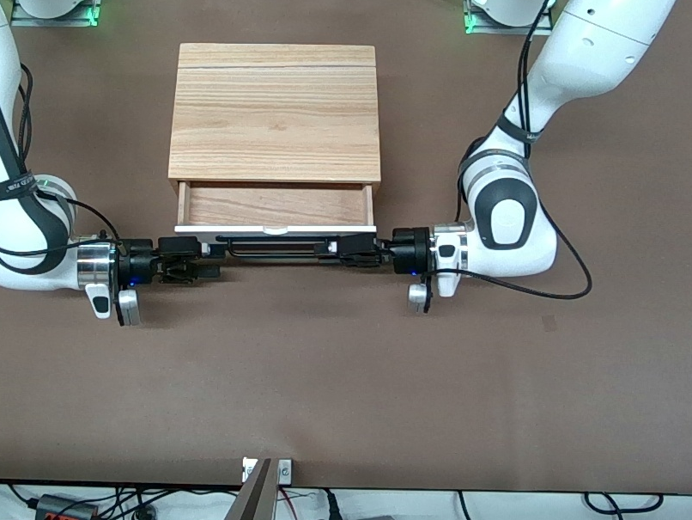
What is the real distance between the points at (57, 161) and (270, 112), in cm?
49.0
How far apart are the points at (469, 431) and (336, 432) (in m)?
0.235
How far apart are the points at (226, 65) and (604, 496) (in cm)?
98.5
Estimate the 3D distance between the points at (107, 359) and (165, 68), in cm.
62.2
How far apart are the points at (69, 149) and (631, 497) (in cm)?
122.5
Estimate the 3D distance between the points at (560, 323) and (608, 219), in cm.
24.1
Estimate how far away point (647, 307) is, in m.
1.057
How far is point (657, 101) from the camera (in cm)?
119.5
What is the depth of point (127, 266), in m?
0.865
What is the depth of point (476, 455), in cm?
97.7
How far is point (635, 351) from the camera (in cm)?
102.9
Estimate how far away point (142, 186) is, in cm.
113.9
